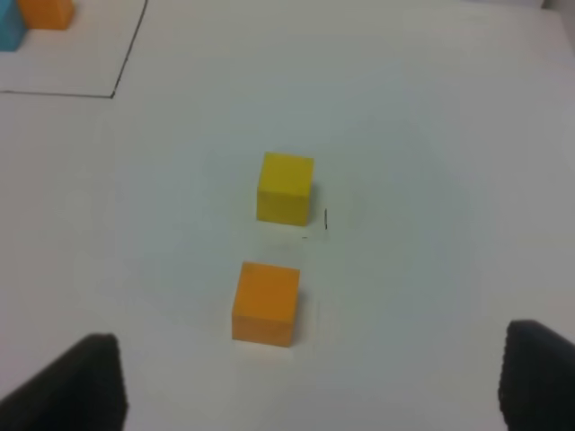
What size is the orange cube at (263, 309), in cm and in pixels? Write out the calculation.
Physical size ≈ 5.6 cm
Edges: (259, 343), (270, 265)
Size in pixels = sqrt((270 - 259)^2 + (343 - 265)^2) = 79 px
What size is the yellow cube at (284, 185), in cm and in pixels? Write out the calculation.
Physical size ≈ 5.5 cm
Edges: (280, 223), (289, 156)
Size in pixels = sqrt((289 - 280)^2 + (223 - 156)^2) = 68 px
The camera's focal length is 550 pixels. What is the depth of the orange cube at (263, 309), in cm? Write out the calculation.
Distance from the camera = focal length * physical size / size in pixels = 550 * 5.6 / 79 = 39.0 cm
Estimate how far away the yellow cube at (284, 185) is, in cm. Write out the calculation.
Distance from the camera = focal length * physical size / size in pixels = 550 * 5.5 / 68 = 44.5 cm
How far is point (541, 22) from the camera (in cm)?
66.3
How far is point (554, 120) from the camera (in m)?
0.556
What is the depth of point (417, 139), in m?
0.526
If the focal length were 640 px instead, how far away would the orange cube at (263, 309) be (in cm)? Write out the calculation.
Distance from the camera = focal length * physical size / size in pixels = 640 * 5.6 / 79 = 45.4 cm
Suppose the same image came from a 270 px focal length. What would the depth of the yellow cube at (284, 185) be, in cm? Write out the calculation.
Distance from the camera = focal length * physical size / size in pixels = 270 * 5.5 / 68 = 21.8 cm
